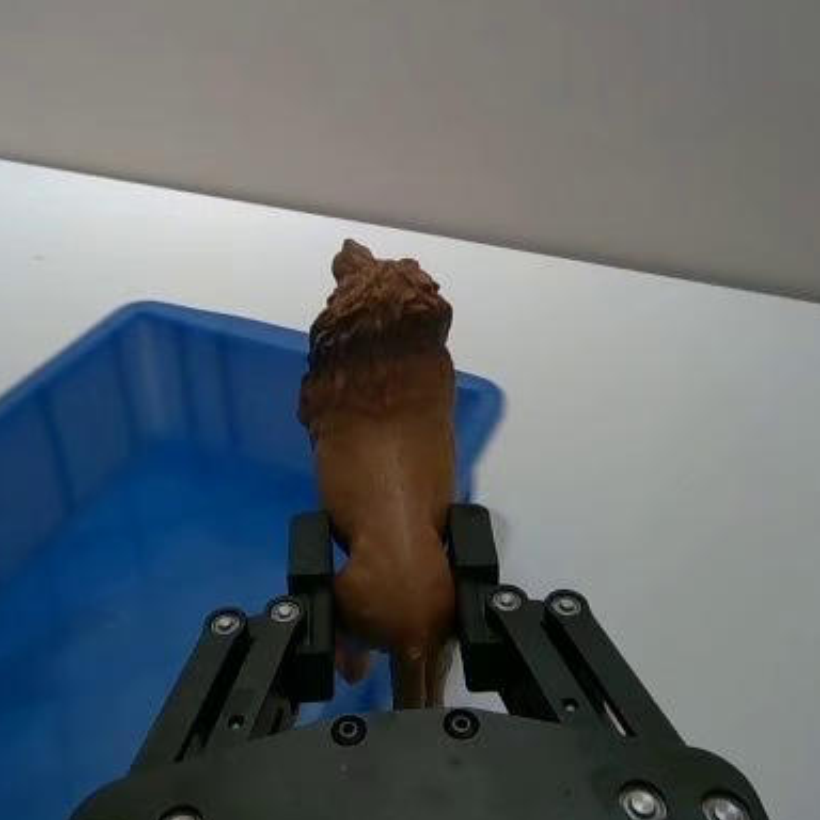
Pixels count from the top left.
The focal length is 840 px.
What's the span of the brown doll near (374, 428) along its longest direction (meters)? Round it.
0.07 meters.
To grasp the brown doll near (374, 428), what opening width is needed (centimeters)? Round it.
3 centimeters.
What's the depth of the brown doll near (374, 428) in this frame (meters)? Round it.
0.16 meters.
